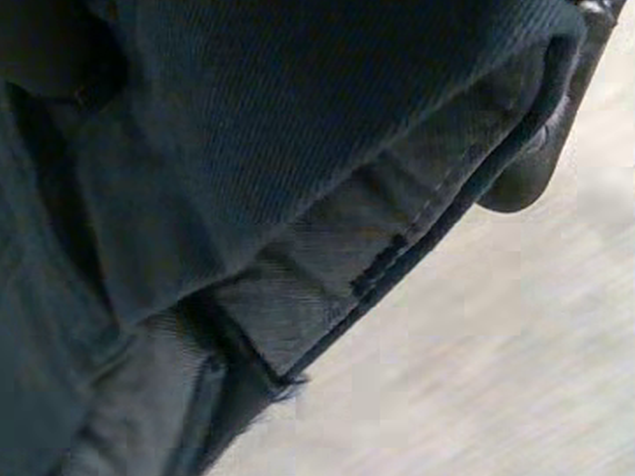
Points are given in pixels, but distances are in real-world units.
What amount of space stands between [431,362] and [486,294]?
0.067 meters

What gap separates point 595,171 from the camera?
1.795ft

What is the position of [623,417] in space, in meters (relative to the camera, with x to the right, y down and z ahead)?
(0.224, 0.131, 0.525)

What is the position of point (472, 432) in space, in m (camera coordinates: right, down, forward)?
(0.114, 0.143, 0.526)

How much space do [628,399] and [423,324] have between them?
159 millimetres

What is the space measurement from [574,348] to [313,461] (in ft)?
0.694

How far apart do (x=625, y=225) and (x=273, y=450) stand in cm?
31.8

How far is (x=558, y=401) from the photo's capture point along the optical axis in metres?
0.527

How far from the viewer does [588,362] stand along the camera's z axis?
1.739ft

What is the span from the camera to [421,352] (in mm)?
534

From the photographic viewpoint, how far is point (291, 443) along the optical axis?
52.8 cm

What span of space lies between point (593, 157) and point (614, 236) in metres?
0.064

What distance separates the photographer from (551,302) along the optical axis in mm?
536

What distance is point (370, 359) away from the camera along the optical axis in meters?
0.535

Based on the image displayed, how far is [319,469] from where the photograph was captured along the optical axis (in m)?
0.525

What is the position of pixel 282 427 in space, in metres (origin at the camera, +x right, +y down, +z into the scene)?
(-0.027, 0.142, 0.530)

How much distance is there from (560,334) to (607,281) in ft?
0.180

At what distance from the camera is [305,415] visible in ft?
1.741
